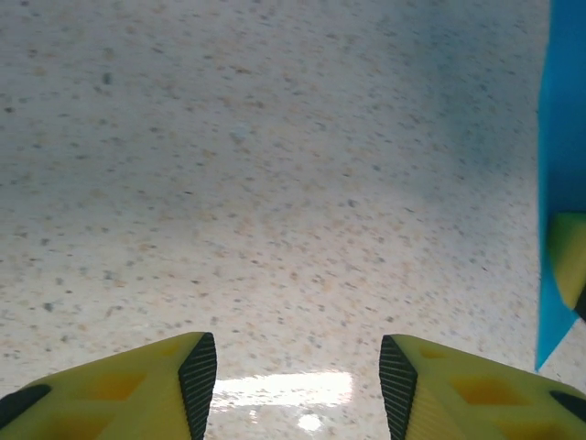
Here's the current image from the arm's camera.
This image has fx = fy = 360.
- Is the blue paper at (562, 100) positioned to the left or right of the gripper in this frame?
- right
- How far ahead of the fingertips is the blue paper, measured along the gripper's pointing direction? No need to be exact.
- ~8cm
